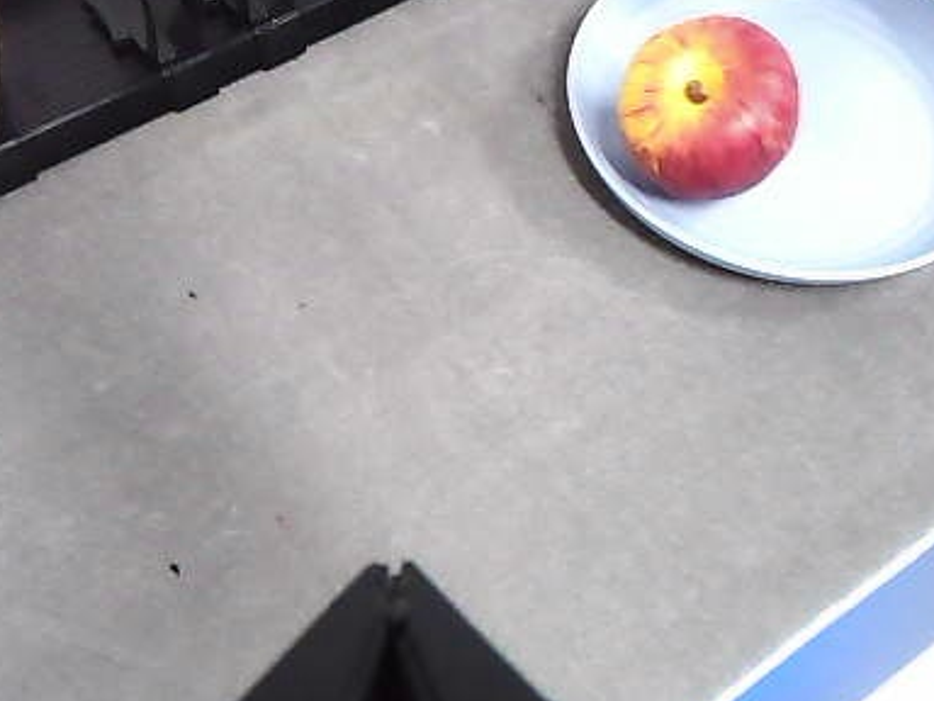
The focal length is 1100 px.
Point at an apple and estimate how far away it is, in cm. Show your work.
Pixel: (709, 93)
Edges: (682, 23), (738, 191)
Apparent size = sqrt((738 - 682)^2 + (191 - 23)^2) = 177 px
Real size: about 7.6 cm
Distance from the camera = focal length * real size / apparent size = 1100 * 7.6 / 177 = 47.2 cm
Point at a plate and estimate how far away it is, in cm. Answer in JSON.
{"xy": [898, 169], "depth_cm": 49.8}
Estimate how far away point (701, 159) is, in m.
0.462
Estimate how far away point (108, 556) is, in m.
0.419
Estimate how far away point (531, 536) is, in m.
0.423
